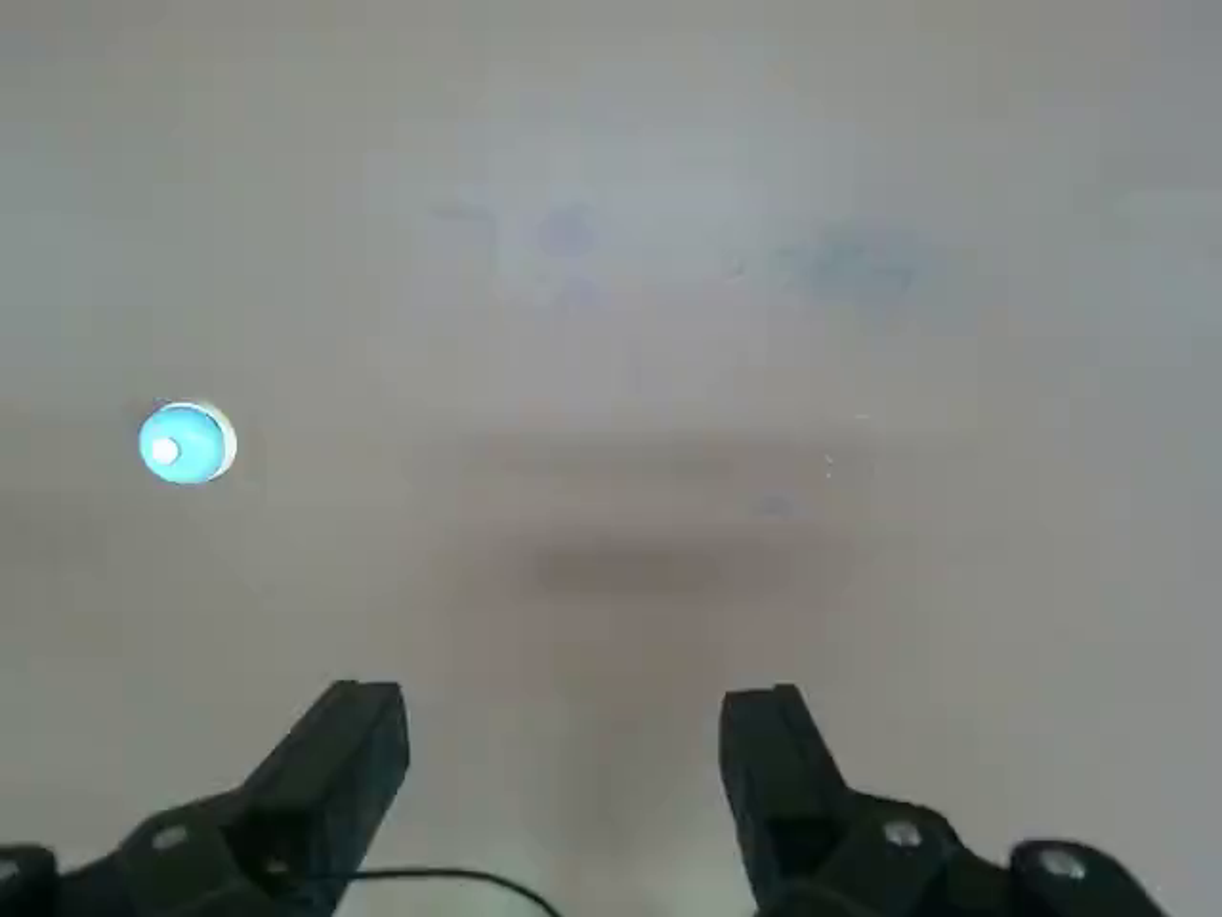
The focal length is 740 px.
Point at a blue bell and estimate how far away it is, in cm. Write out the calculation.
Pixel: (188, 440)
Endpoints: (188, 402), (188, 484)
Size in pixels = 484 − 402 = 82 px
True size ≈ 6.2 cm
Depth = focal length × true size ÷ size in pixels = 740 × 6.2 ÷ 82 = 56.0 cm
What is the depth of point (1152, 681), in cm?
61.2
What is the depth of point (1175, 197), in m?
0.53
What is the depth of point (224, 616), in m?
0.60
